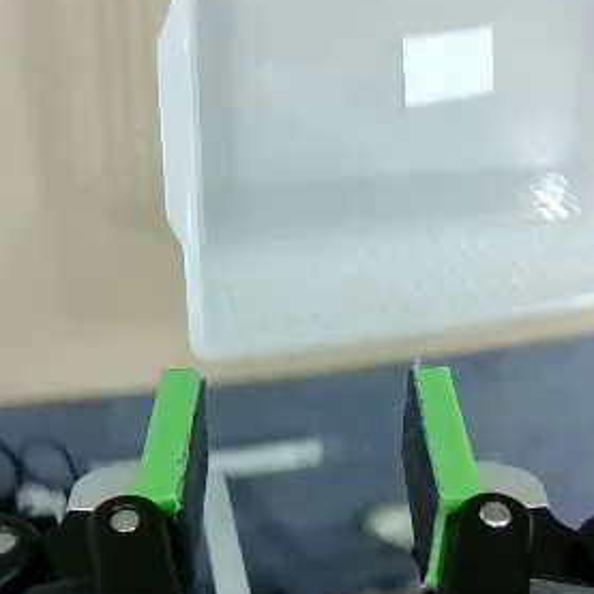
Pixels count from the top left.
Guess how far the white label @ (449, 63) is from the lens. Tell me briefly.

In camera coordinates, the white label @ (449, 63) has a depth of 38.9 cm.

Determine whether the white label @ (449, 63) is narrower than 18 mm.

No

